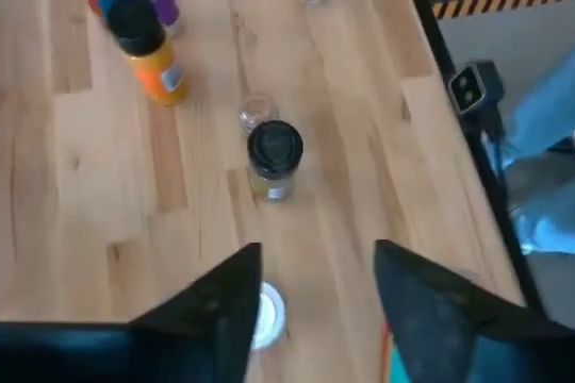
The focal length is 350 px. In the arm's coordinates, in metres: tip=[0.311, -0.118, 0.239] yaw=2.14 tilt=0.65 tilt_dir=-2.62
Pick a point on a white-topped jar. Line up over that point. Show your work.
White-topped jar: pixel (272, 309)
Spot straight below the gripper: (286, 285)
Offset right in the image ≈ -0.015 m
Offset up in the image ≈ -0.023 m
Image right, in the arm's axes = (cos(yaw), sin(yaw)) = (cos(2.14), sin(2.14)) = (-0.539, 0.842)
Image up, in the arm's axes = (-sin(yaw), cos(yaw)) = (-0.842, -0.539)
Move = offset right × image right + offset up × image up = -0.015 × (-0.539, 0.842) + (-0.023) × (-0.842, -0.539) = (0.027, 0.000) m
Target = tip + move = (0.311, -0.118) + (0.027, 0.000) = (0.338, -0.118) m
Length of the move = √(0.027² + 0.000²) = 0.027 m
Lined up to begin with (within 0.02 m)? 0.027 ≥ 0.02, so no
